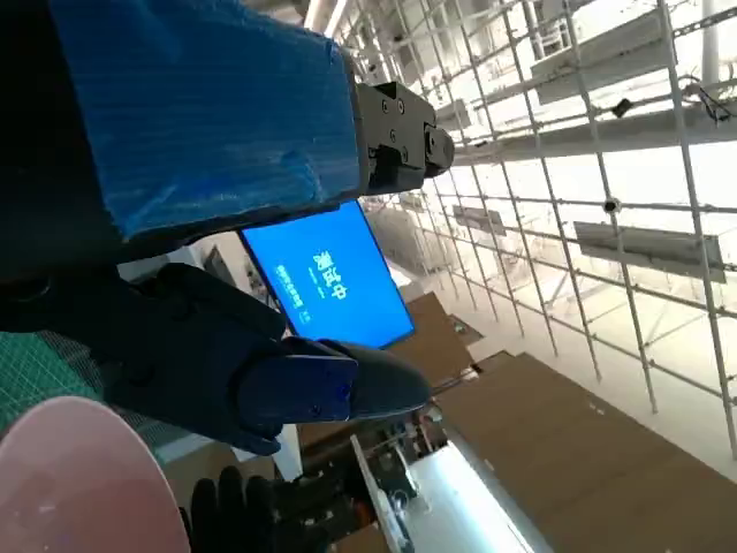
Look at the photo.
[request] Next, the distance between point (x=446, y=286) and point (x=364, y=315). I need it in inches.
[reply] 184.1 in
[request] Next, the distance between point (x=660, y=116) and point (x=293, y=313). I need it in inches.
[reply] 87.8 in
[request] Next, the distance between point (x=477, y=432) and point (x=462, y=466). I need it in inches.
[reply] 11.8 in
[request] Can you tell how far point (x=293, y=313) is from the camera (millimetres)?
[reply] 1354 mm
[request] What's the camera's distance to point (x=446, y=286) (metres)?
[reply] 5.965 m
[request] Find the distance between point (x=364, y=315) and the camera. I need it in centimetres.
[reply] 140.9 cm
